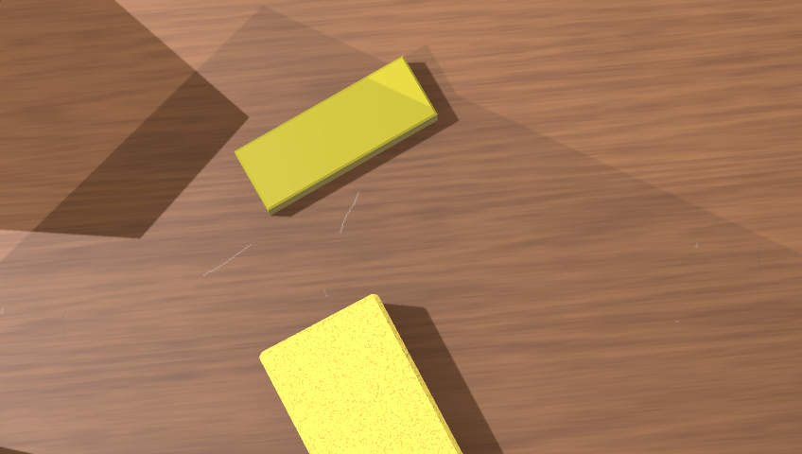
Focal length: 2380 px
Straight-line distance, the block at [336, 135] to the point at [313, 445]? I need it in centimeters. Roughly is fine.
14 centimeters
Let me know whether the block at [336, 135] is farther from the camera than 50 centimeters. Reply YES or NO.
YES
How far away does the point at [581, 316] sit from the point where this was shot? I need it in centimeters. Roughly is fine.
The point at [581, 316] sits about 103 centimeters away.
So how far away from us is the point at [385, 416] in this picture? I need it in centimeters. Roughly is fine.
Roughly 99 centimeters.
How far back from the lens is the point at [313, 445]? I need it in centimeters. Roughly is fine.
Roughly 99 centimeters.
Camera distance of the point at [773, 201]? I need it in centimeters. Roughly is fine.
104 centimeters.
Let me know the depth of the point at [270, 154]. I need it in centimeters. Roughly is fine.
Roughly 103 centimeters.
